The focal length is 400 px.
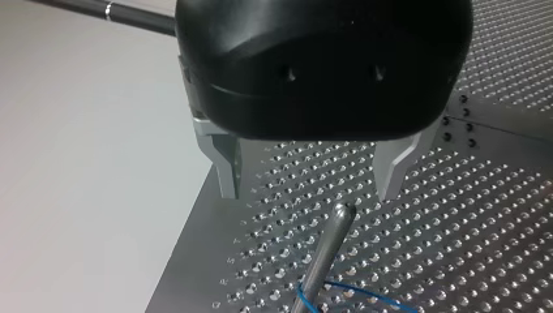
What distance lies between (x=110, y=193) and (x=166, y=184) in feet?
0.169

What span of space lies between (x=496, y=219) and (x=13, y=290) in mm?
445

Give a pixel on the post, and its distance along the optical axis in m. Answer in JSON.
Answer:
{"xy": [324, 254], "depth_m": 0.220}

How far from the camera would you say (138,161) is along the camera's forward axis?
0.411m

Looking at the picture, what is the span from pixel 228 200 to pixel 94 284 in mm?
132

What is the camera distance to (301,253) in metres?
0.353

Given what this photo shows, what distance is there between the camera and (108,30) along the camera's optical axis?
1.892 feet

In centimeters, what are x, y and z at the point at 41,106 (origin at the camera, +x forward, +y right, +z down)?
(44.8, -27.0, -7.0)

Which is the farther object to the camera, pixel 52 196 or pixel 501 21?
pixel 501 21

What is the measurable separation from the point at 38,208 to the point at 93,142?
0.091 meters

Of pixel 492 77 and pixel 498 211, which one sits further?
pixel 492 77

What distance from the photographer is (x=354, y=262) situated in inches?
13.97

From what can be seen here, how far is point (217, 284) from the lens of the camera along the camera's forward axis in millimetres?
323

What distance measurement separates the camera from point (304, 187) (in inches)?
15.89

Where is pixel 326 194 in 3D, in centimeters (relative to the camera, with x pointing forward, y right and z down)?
(40.1, 4.6, 2.7)

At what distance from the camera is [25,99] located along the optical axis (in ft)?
1.480

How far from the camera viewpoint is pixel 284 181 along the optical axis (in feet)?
1.328

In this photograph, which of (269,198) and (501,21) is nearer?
(269,198)
